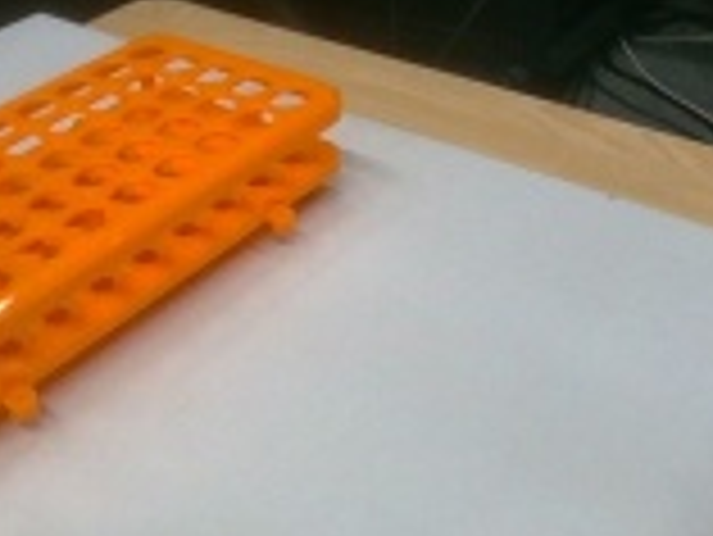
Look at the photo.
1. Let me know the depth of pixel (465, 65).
167.0 centimetres
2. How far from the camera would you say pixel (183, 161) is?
38.4 centimetres
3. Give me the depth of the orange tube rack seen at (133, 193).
37.0 centimetres
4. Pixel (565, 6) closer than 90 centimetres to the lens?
no
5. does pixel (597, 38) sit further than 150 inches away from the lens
no
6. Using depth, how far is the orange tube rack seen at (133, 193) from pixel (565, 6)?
147.5 centimetres
